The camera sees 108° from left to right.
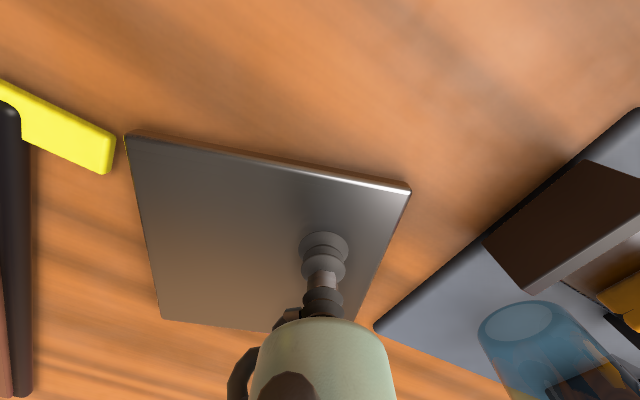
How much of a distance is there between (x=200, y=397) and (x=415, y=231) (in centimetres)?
25.6

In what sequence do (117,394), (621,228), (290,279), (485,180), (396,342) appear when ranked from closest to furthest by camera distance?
(621,228) < (485,180) < (290,279) < (396,342) < (117,394)

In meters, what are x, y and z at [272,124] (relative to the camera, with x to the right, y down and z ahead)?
(-0.020, -0.031, 0.097)

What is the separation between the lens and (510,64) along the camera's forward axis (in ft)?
0.280

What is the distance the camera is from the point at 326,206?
105 mm

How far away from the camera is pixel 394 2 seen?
7.7cm

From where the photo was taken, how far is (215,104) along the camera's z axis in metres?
0.094

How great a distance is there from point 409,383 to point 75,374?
0.948ft

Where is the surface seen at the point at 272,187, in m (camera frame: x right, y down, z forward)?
(-0.020, -0.005, 0.100)

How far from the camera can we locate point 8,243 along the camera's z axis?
120mm

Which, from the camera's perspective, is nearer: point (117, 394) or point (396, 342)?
point (396, 342)

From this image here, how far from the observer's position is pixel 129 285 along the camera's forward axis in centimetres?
14.7

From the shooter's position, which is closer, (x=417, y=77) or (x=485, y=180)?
(x=417, y=77)

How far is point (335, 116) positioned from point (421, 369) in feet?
0.688

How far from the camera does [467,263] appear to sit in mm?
126

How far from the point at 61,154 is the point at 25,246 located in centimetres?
7.0

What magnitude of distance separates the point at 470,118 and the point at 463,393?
0.801 feet

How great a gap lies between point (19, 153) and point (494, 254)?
210 millimetres

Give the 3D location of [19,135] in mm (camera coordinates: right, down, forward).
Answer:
(-120, -26, 95)

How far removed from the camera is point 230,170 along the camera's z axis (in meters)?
0.097

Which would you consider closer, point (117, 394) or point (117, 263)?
point (117, 263)

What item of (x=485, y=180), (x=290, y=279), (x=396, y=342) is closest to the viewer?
(x=485, y=180)

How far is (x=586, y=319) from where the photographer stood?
0.147m
